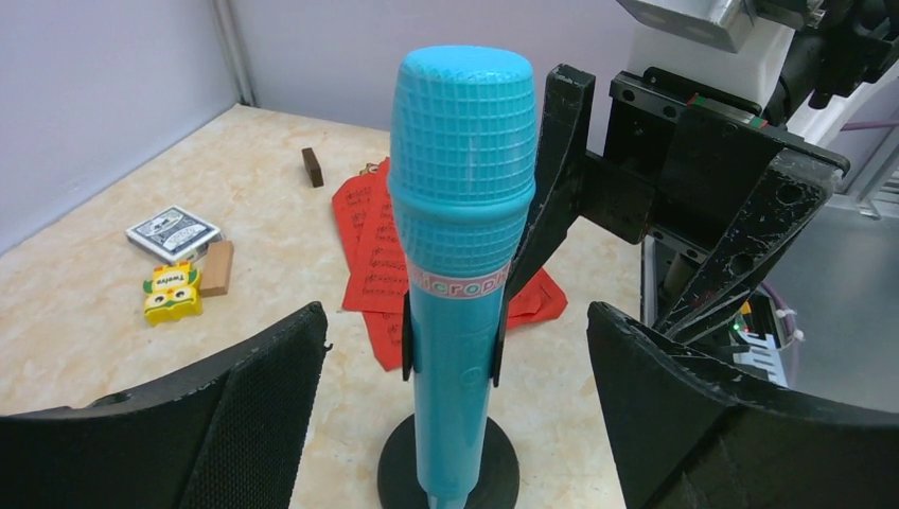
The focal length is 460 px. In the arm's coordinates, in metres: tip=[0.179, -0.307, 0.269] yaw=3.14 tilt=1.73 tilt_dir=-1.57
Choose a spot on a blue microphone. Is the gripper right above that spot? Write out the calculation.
Blue microphone: pixel (463, 127)
Where the gripper would land: (456, 314)
Gap right in the picture ≈ 0.002 m
Gap up in the picture ≈ 0.008 m
Picture right, in the arm's axes = (cos(yaw), sin(yaw)) = (cos(3.14), sin(3.14)) = (-1.000, 0.002)
Picture up, in the arm's axes = (-sin(yaw), cos(yaw)) = (-0.002, -1.000)
Move = gap right · picture right + gap up · picture up = 0.002 · (-1.000, 0.002) + 0.008 · (-0.002, -1.000) = (-0.002, -0.008) m
New position = tip + move = (0.179, -0.307) + (-0.002, -0.008) = (0.177, -0.315) m
Distance to move = √((-0.002)² + (-0.008)²) = 0.008 m
Lined up (within 0.02 m)? 0.008 < 0.02, so yes
